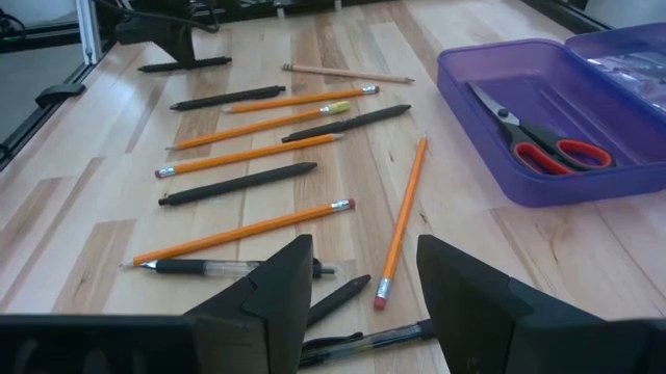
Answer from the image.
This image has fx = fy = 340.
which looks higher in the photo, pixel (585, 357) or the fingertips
The fingertips

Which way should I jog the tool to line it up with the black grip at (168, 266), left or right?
Left

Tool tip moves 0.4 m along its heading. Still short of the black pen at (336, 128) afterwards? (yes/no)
No

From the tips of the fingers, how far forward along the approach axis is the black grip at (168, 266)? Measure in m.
Approx. 0.113 m

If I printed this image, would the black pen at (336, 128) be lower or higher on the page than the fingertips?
Higher

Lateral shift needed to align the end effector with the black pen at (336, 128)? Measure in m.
Left 0.009 m

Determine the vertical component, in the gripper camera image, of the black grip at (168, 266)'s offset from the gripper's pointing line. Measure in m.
Down 0.082 m

